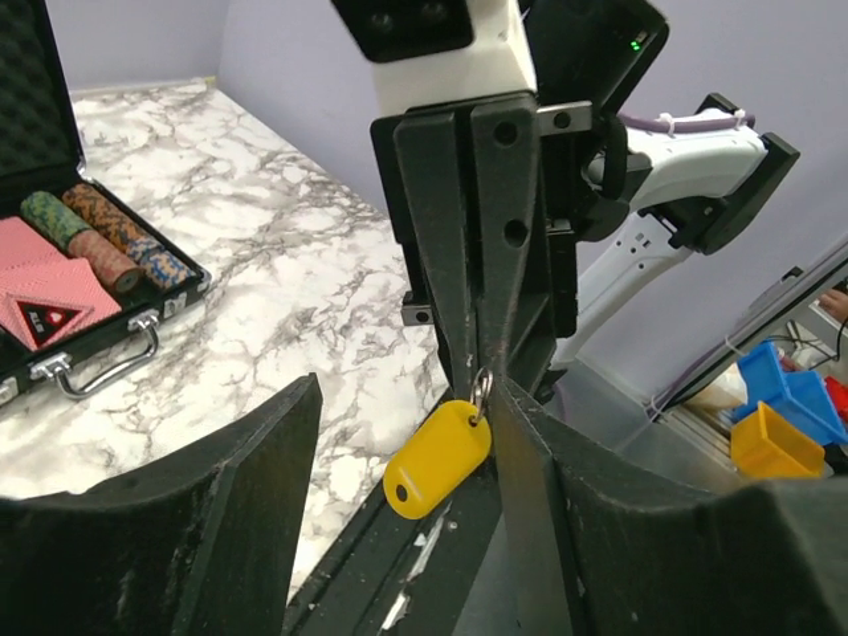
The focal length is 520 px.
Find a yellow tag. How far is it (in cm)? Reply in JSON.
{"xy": [452, 444], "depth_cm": 16.6}
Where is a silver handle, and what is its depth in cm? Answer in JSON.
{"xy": [54, 370], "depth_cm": 45.6}
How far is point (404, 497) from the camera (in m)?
0.176
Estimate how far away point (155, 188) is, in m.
0.719
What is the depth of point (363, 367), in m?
0.672
